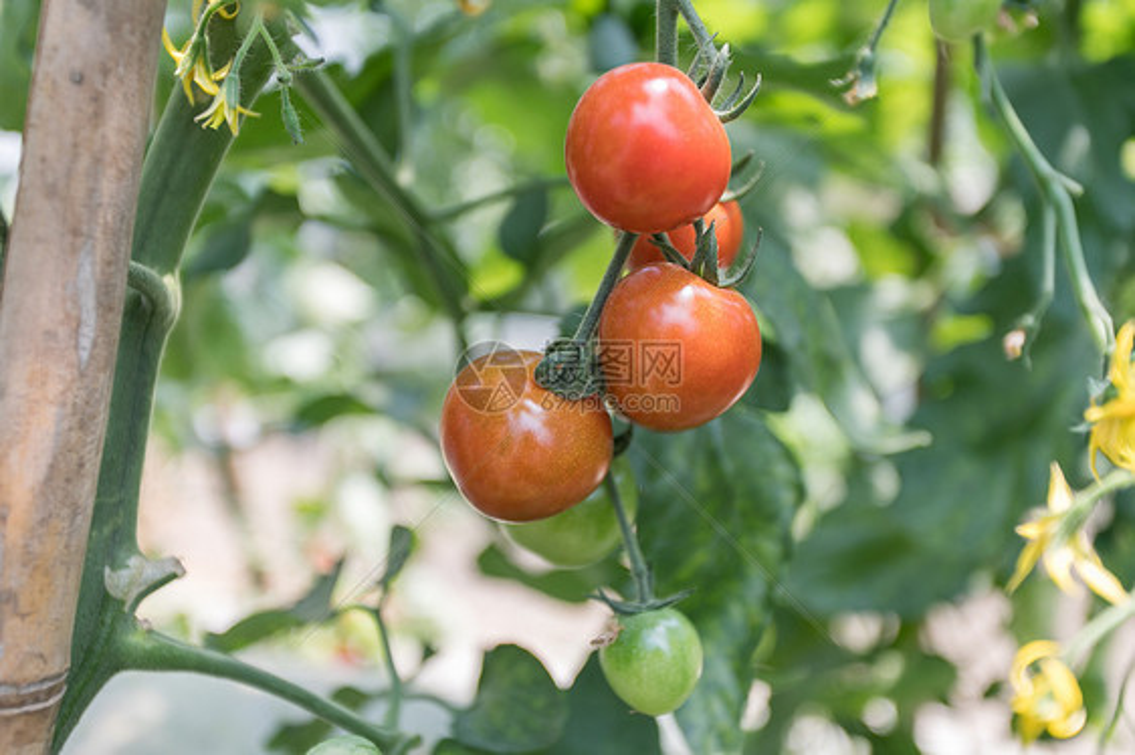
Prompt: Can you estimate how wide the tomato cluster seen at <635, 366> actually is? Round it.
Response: 5 cm

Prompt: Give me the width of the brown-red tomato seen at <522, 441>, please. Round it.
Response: 3 cm

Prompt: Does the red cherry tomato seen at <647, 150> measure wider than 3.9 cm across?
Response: No

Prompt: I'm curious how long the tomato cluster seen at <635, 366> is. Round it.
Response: 11 cm

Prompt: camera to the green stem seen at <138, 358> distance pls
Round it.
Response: 28 cm

